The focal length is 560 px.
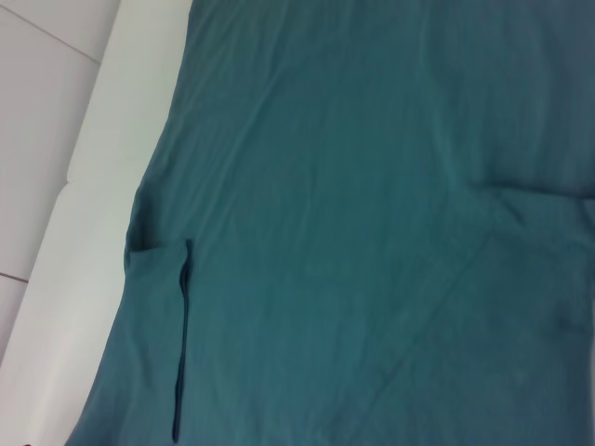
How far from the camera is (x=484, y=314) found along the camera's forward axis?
30.4 centimetres

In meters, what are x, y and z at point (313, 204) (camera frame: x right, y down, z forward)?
(0.008, -0.016, 0.439)

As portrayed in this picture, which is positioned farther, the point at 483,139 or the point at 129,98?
the point at 129,98

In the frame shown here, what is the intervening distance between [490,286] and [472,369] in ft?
0.148

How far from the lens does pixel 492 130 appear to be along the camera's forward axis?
1.128ft

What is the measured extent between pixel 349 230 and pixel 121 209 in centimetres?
39.4

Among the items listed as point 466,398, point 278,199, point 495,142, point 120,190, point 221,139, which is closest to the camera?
point 466,398

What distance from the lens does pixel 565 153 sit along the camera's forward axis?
305mm

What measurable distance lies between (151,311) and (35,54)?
0.582m

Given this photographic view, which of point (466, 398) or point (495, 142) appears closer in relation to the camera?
point (466, 398)

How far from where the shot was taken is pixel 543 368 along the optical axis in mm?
274

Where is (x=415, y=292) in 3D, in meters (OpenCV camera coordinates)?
(0.068, 0.041, 0.342)

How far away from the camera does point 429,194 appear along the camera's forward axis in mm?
360

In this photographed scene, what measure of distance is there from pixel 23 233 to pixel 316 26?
587mm

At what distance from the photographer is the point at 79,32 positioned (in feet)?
3.151

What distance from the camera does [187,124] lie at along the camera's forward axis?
645 millimetres

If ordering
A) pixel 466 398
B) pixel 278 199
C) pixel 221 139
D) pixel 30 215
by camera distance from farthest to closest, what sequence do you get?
pixel 30 215
pixel 221 139
pixel 278 199
pixel 466 398

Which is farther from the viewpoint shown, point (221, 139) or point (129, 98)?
point (129, 98)

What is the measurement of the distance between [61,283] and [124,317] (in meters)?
0.240

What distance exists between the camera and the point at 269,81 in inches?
21.74

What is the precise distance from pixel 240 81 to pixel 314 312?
299mm

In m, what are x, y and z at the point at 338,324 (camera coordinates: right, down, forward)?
(0.024, 0.067, 0.376)

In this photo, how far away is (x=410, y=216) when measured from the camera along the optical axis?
365 mm
